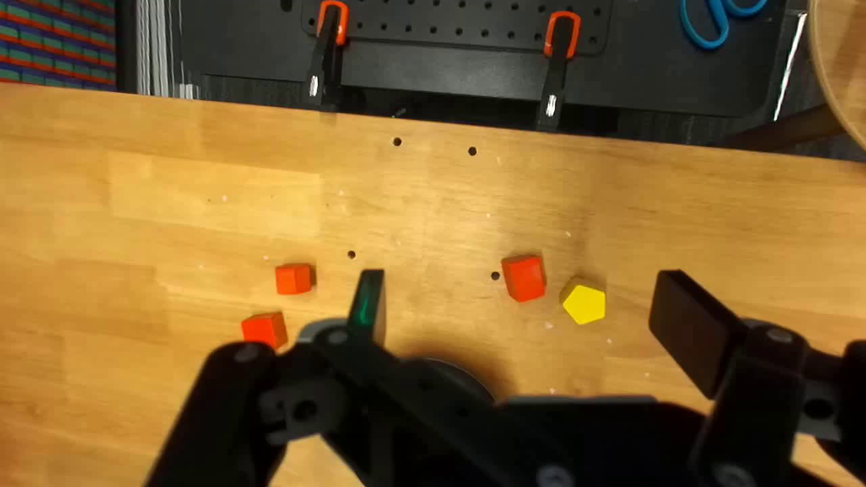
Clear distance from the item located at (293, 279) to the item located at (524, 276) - 20.5 centimetres
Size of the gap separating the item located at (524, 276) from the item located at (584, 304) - 2.0 centimetres
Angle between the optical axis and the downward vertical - 14 deg
